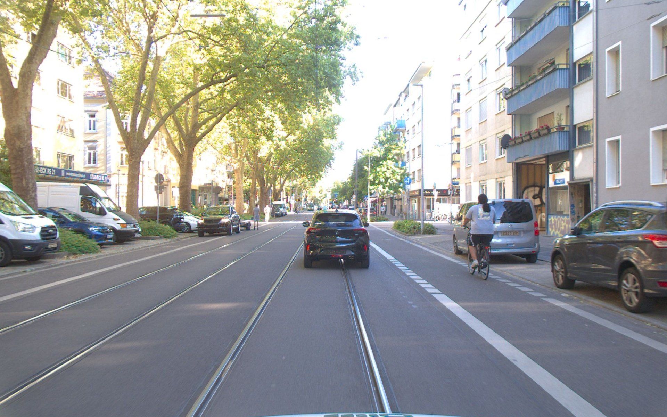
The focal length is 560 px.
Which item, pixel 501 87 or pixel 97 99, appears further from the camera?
pixel 97 99

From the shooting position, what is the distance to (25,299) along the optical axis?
983 centimetres

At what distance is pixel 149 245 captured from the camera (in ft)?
82.7

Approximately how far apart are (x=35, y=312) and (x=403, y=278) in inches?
286

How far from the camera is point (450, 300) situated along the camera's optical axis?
9516 millimetres

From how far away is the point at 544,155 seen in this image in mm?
28192

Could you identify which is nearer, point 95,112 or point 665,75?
point 665,75

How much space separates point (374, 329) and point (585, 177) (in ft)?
65.9

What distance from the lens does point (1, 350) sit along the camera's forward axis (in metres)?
6.12

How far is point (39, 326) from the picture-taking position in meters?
7.35

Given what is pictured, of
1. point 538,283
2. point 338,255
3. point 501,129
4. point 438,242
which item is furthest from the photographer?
point 501,129

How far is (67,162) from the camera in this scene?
4617cm

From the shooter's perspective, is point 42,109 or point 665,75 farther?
point 42,109

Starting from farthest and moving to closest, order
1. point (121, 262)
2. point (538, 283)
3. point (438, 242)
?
point (438, 242)
point (121, 262)
point (538, 283)

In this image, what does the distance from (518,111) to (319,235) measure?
2171 cm

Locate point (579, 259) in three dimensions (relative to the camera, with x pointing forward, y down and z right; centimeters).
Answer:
(1072, 98, 461)

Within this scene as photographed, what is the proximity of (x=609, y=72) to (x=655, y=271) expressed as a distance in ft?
51.7

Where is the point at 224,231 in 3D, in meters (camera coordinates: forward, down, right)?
(31.99, 1.41, -6.53)

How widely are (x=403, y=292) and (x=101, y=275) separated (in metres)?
7.36

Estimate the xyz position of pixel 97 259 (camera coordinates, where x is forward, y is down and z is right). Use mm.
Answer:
(18379, 1694, -7907)

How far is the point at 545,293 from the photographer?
10.8 metres

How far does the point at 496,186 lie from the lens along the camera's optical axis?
120 feet

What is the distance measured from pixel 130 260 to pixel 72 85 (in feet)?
115
